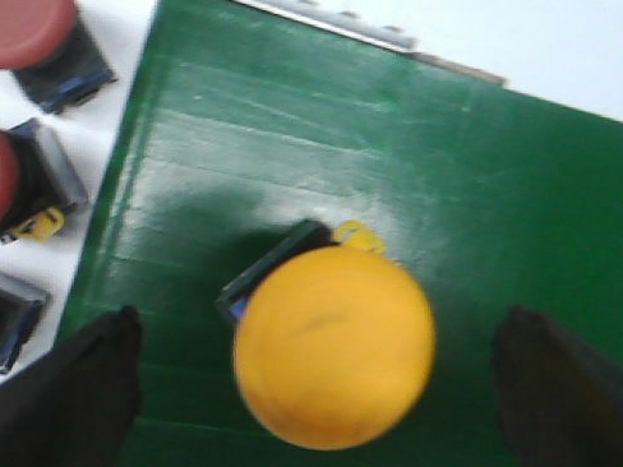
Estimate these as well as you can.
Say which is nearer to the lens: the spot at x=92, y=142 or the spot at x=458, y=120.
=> spot at x=458, y=120
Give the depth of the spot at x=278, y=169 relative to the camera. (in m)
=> 0.189
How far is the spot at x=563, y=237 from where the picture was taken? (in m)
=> 0.202
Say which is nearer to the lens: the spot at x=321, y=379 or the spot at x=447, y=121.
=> spot at x=321, y=379
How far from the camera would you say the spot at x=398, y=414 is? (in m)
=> 0.125
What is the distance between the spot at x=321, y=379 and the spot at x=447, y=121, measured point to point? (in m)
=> 0.105
